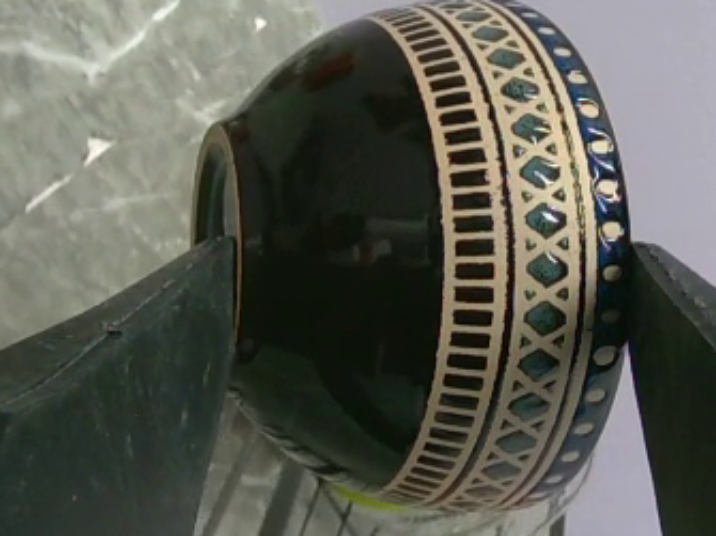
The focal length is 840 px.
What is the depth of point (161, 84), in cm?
45.0
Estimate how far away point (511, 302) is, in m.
0.13
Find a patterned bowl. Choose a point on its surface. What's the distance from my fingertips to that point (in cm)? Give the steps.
Where the fingertips would meet: pixel (429, 259), depth ≈ 14.9 cm
Patterned bowl: pixel (415, 182), depth ≈ 13.7 cm
Ahead = object depth - fingertip depth = 13.7 - 14.9 = -1.2 cm
Right of the fingertips ≈ -0.2 cm
Down from the fingertips ≈ -1.4 cm
Distance = √(ahead² + right² + down²) = √((-1.2)² + (-0.2)² + (-1.4)²) = 1.9 cm
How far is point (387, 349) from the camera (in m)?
0.14
